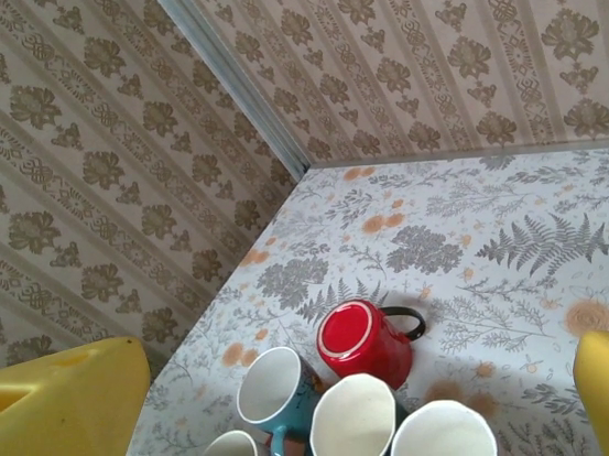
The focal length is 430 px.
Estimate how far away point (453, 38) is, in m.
0.635
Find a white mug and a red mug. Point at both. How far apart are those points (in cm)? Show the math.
White mug: pixel (444, 427), depth ≈ 33.7 cm
Red mug: pixel (358, 340), depth ≈ 46.2 cm
Difference across the image ≈ 7.2 cm
Depth difference = 46.2 − 33.7 = 12.5 cm
Distance = √(difference across the image² + depth difference²) = √(7.2² + 12.5²) = 14.4 cm
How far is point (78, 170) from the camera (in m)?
0.709
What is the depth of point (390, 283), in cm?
61.6
